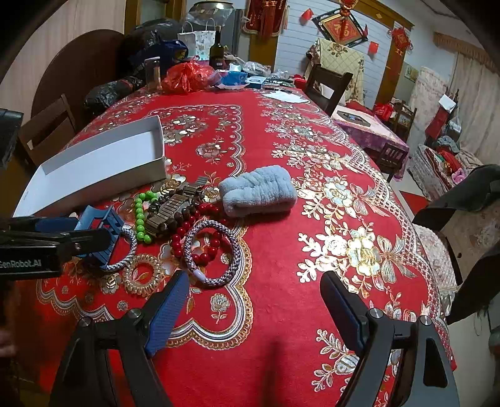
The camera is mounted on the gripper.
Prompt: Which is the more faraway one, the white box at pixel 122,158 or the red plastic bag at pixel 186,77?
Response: The red plastic bag.

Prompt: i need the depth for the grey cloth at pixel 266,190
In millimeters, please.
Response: 202 mm.

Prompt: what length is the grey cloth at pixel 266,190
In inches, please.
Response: 3.1 in.

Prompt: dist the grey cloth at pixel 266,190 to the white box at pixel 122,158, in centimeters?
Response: 27.7 cm.

